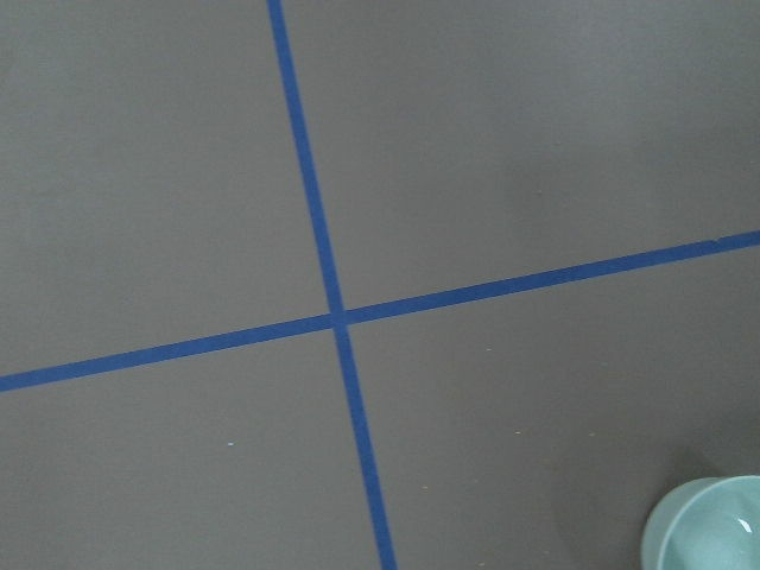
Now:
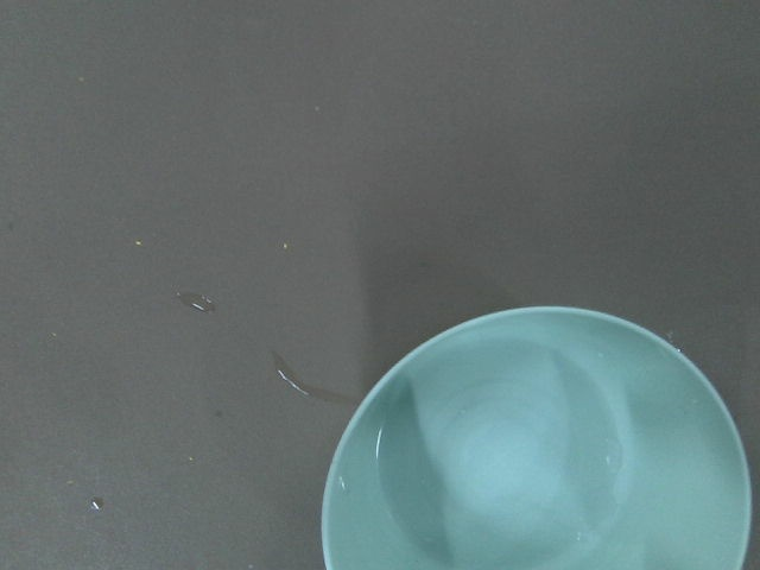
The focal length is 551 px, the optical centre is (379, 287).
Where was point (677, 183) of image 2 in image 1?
out of view
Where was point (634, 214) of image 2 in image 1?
out of view
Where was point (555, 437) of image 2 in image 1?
out of view
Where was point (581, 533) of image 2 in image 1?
out of view
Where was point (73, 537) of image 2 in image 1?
out of view
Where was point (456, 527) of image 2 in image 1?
out of view
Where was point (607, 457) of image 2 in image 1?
out of view
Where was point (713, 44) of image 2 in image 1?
out of view
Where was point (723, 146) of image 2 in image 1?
out of view
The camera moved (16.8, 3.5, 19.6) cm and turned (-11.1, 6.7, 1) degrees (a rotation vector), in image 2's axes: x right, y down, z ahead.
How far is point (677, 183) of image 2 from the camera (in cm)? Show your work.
Match in image 1: out of view, so can't triangulate
Depth ≈ 20.0 cm
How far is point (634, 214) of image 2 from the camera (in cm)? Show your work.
Match in image 1: out of view, so can't triangulate
Depth ≈ 20.0 cm
